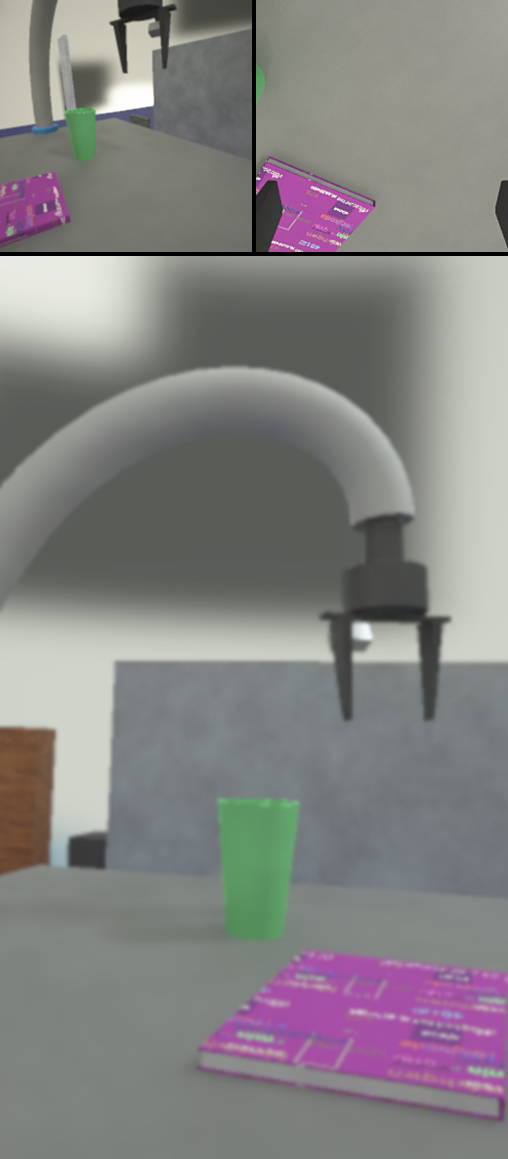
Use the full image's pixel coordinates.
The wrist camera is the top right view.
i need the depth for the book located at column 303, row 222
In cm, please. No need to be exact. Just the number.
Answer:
41
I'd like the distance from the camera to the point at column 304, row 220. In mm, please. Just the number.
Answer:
409
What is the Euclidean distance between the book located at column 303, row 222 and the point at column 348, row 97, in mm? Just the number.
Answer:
191
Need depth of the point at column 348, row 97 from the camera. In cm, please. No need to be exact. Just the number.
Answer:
31
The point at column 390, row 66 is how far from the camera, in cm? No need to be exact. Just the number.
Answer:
29
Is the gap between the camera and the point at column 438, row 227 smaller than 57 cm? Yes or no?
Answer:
Yes
